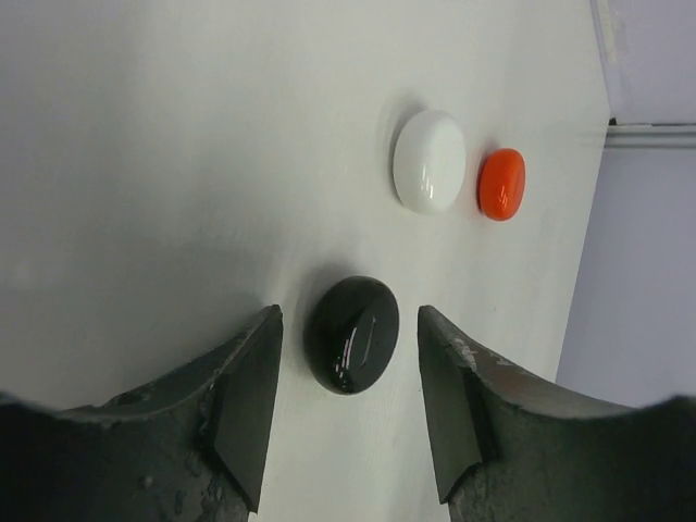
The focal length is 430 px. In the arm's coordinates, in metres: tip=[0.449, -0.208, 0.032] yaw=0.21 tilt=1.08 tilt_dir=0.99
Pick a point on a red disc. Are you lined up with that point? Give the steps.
Red disc: at (501, 184)
Going straight down, the gripper lands at: (324, 308)
Gap right in the picture ~ 0.166 m
Gap up in the picture ~ 0.039 m
Picture right, in the arm's axes = (cos(yaw), sin(yaw)) = (cos(0.21), sin(0.21)) = (0.978, 0.208)
Picture up, in the arm's axes = (-sin(yaw), cos(yaw)) = (-0.208, 0.978)
Move = gap right * picture right + gap up * picture up = 0.166 * (0.978, 0.208) + 0.039 * (-0.208, 0.978) = (0.154, 0.073) m
Target = tip + move = (0.449, -0.208) + (0.154, 0.073) = (0.603, -0.135) m
Distance to move = sqrt(0.154**2 + 0.073**2) = 0.170 m
Lined up (within 0.02 m)? 0.170 >= 0.02, so no
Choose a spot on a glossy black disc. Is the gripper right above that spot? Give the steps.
Glossy black disc: at (351, 339)
Going straight down, the gripper lands at: (324, 308)
Gap right in the picture ~ 0.007 m
Gap up in the picture ~ -0.013 m
Picture right, in the arm's axes = (cos(yaw), sin(yaw)) = (cos(0.21), sin(0.21)) = (0.978, 0.208)
Picture up, in the arm's axes = (-sin(yaw), cos(yaw)) = (-0.208, 0.978)
Move = gap right * picture right + gap up * picture up = 0.007 * (0.978, 0.208) + (-0.013) * (-0.208, 0.978) = (0.010, -0.011) m
Target = tip + move = (0.449, -0.208) + (0.010, -0.011) = (0.459, -0.219) m
Distance to move = sqrt(0.010**2 + (-0.011)**2) = 0.015 m
Lined up (within 0.02 m)? 0.015 < 0.02, so yes
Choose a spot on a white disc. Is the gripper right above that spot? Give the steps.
White disc: at (429, 161)
Going straight down, the gripper lands at: (324, 308)
Gap right in the picture ~ 0.062 m
Gap up in the picture ~ 0.053 m
Picture right, in the arm's axes = (cos(yaw), sin(yaw)) = (cos(0.21), sin(0.21)) = (0.978, 0.208)
Picture up, in the arm's axes = (-sin(yaw), cos(yaw)) = (-0.208, 0.978)
Move = gap right * picture right + gap up * picture up = 0.062 * (0.978, 0.208) + 0.053 * (-0.208, 0.978) = (0.050, 0.065) m
Target = tip + move = (0.449, -0.208) + (0.050, 0.065) = (0.499, -0.143) m
Distance to move = sqrt(0.050**2 + 0.065**2) = 0.082 m
Lined up (within 0.02 m)? 0.082 >= 0.02, so no
